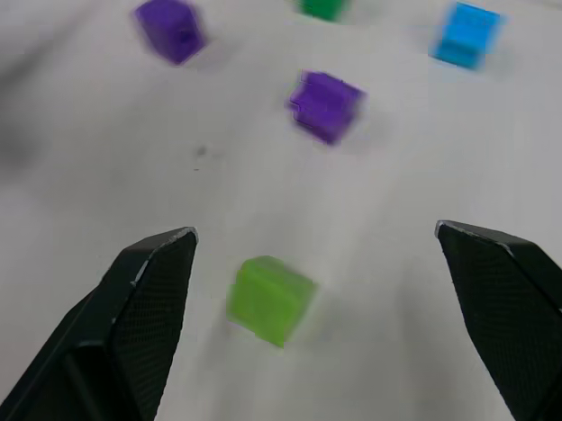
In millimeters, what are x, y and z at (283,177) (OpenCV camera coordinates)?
(1, -17, 188)

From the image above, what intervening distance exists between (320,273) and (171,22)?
6.89 inches

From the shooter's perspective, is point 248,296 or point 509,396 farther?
point 248,296

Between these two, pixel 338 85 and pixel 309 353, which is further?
pixel 338 85

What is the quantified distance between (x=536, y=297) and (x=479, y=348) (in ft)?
0.09

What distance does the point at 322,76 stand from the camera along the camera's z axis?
188 millimetres

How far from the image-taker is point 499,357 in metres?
0.07

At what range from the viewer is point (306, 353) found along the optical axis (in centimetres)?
14.4

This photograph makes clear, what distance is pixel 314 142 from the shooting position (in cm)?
19.9

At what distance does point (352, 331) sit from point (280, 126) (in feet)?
0.40

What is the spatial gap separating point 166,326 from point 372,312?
95mm

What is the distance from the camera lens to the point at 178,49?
0.23 m

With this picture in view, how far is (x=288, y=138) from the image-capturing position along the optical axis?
0.661ft

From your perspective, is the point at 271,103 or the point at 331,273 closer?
the point at 331,273

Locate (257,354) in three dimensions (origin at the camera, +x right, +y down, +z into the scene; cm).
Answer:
(-1.0, 5.9, 14.5)

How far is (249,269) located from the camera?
0.14 metres

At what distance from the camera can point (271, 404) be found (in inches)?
5.31

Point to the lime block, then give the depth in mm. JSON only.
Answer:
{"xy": [269, 300], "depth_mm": 136}
